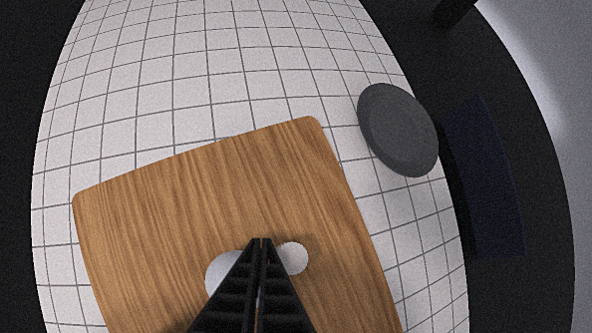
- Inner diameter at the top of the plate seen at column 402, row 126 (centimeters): 14.2 cm
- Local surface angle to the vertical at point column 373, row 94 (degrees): 59 degrees
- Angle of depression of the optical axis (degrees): 66 degrees
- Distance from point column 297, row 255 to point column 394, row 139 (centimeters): 21.1 cm
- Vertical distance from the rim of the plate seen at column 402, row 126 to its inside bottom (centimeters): 1.4 cm
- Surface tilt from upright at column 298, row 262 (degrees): 90 degrees
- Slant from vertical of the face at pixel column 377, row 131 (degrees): 89 degrees
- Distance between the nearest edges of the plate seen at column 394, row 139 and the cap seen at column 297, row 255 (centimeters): 14.1 cm
